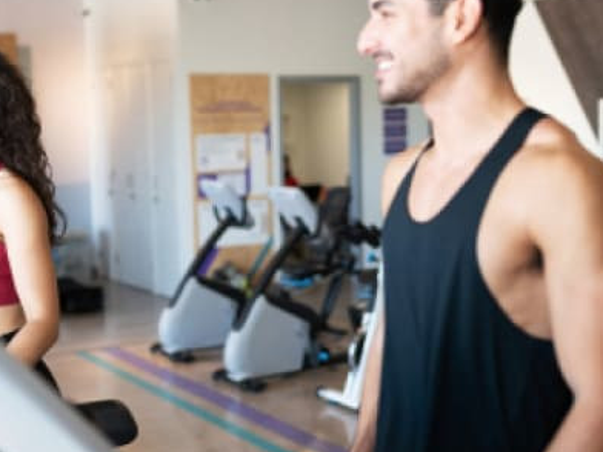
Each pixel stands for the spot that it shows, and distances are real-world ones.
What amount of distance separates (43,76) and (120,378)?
17.0 feet

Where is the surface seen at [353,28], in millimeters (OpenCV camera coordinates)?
(505, -1934, 10882)

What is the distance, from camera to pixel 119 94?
36.5 feet

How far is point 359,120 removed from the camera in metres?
11.1

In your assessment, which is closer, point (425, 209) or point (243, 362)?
point (425, 209)

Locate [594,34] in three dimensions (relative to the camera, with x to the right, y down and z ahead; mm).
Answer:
(2100, -1371, 7940)

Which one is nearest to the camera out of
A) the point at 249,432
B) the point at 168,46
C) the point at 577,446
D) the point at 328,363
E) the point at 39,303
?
the point at 577,446

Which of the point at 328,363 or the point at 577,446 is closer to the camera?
the point at 577,446

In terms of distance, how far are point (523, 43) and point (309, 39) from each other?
267 centimetres

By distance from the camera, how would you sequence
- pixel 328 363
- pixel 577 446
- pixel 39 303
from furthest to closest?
1. pixel 328 363
2. pixel 39 303
3. pixel 577 446

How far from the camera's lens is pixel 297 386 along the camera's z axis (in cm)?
680

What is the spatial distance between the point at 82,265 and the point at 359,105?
341cm

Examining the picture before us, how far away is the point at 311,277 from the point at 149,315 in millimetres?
1472

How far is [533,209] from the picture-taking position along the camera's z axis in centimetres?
143

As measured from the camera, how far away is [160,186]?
10.4 meters

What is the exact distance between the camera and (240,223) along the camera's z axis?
7545 mm

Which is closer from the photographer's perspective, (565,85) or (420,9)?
(420,9)

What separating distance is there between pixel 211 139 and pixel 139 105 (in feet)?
3.34

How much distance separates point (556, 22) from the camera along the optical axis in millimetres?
8170

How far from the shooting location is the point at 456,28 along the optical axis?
5.06 ft

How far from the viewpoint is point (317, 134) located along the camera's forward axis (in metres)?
13.8

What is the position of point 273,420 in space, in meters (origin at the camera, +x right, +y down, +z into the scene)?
(-0.16, 1.07, 6.04)

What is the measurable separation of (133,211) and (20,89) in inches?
323
